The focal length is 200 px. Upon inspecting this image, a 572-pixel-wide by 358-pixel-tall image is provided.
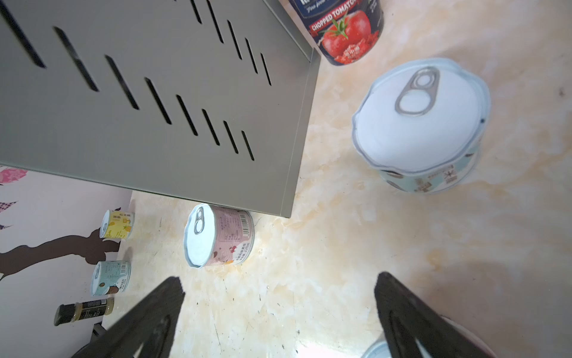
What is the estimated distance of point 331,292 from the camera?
0.19m

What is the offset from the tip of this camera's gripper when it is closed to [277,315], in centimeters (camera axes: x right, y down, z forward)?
(0.1, 10.2, 12.9)

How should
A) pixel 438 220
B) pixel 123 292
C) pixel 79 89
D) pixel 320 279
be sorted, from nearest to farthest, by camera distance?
1. pixel 79 89
2. pixel 438 220
3. pixel 320 279
4. pixel 123 292

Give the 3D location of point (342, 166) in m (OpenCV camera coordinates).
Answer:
(0.070, -0.004, 0.217)

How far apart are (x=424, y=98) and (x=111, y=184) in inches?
7.77

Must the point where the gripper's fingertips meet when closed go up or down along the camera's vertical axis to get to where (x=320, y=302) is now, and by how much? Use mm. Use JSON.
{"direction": "down", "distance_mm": 72}

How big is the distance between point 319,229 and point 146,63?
0.20 meters

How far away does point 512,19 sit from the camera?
0.16 meters

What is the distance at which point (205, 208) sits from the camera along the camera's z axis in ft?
0.84

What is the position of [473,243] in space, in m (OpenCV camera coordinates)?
(0.137, 0.048, 0.140)

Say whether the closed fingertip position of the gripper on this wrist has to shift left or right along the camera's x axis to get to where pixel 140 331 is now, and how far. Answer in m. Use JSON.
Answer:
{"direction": "left", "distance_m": 0.045}

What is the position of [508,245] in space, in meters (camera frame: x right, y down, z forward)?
(0.149, 0.046, 0.130)

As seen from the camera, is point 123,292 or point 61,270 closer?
point 123,292

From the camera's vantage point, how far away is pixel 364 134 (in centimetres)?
14.7

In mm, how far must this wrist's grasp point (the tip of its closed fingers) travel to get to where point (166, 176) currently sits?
99

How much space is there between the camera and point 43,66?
3.78 inches

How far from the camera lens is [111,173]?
11.7cm

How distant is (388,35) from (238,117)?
188mm

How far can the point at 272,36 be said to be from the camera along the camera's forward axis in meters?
0.21

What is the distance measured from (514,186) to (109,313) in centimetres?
82.1

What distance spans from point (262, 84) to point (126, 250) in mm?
651

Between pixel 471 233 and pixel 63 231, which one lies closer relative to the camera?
pixel 471 233

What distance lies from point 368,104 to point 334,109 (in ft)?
0.31

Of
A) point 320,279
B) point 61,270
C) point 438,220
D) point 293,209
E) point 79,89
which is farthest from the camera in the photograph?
point 61,270

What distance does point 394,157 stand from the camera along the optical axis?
0.429 ft

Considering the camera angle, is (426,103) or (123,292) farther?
(123,292)

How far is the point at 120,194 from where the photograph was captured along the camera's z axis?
72.6 cm
